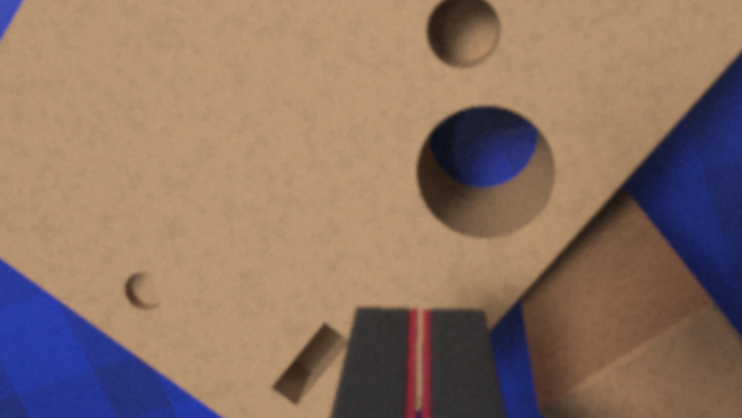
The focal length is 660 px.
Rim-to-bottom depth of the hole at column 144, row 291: 0.3 cm
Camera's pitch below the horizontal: 70°
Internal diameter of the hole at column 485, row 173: 3.0 cm
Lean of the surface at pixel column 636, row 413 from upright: 90°
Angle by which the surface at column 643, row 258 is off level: 90°
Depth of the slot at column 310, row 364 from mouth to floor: 1.5 cm
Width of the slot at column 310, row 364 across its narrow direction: 0.8 cm
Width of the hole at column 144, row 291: 1.0 cm
